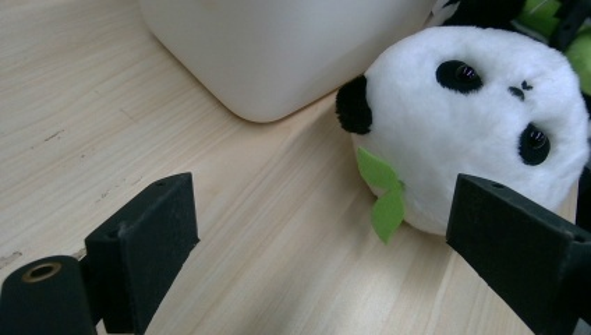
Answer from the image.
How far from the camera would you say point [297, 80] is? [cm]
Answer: 20.7cm
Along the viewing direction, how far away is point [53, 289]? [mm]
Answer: 54mm
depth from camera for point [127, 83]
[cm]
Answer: 23.5cm
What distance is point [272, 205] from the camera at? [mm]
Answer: 201mm
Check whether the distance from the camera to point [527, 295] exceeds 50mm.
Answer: yep
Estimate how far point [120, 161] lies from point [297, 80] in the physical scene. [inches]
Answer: 5.1in
